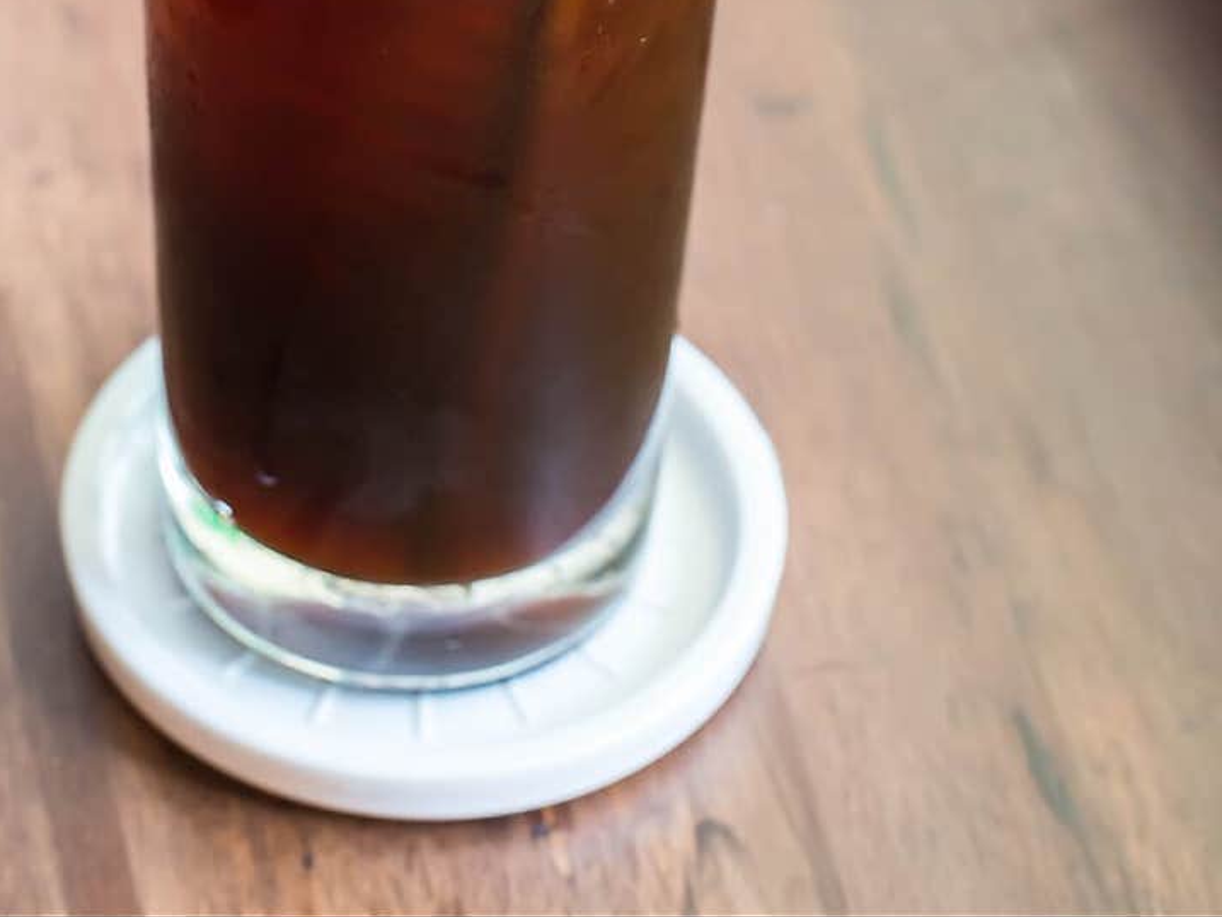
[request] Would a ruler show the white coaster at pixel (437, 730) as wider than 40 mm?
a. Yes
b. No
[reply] a
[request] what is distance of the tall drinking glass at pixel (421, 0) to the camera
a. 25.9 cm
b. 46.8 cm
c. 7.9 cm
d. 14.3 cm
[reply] b
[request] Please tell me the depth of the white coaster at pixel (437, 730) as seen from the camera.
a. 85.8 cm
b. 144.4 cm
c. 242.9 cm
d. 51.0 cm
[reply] d
